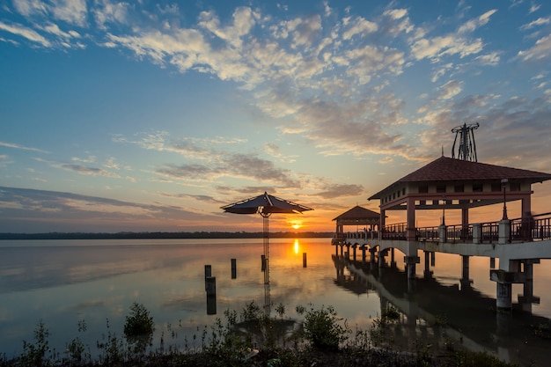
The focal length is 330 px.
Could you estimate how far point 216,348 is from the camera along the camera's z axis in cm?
773

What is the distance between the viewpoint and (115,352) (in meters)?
7.82

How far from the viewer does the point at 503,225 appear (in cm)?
1271

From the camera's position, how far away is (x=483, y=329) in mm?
10344

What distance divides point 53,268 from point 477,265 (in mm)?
41917

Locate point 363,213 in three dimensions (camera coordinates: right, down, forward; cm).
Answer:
(1092, 369, 4112)

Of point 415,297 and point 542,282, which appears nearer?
point 415,297

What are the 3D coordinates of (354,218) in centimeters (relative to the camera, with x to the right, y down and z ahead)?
(1021, 456, 4319)

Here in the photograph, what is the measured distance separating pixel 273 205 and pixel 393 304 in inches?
267

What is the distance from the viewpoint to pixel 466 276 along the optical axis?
2152 centimetres

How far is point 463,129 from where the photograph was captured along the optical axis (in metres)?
29.4

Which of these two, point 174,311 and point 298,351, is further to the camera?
point 174,311

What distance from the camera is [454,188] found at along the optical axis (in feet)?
67.7

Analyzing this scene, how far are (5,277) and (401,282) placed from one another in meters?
29.3

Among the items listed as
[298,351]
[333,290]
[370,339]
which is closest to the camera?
[298,351]

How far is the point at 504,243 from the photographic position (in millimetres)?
12508

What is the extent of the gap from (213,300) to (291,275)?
1177 cm

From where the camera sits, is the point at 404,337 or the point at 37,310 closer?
the point at 404,337

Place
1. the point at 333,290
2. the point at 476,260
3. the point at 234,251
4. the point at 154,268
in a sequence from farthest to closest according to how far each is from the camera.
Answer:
1. the point at 234,251
2. the point at 476,260
3. the point at 154,268
4. the point at 333,290

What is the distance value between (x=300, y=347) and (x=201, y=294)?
1096 cm

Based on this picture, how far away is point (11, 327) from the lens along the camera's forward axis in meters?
11.9

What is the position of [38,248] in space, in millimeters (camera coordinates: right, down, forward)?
(-56165, 15422, 78875)

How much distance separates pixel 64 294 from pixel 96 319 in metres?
7.63
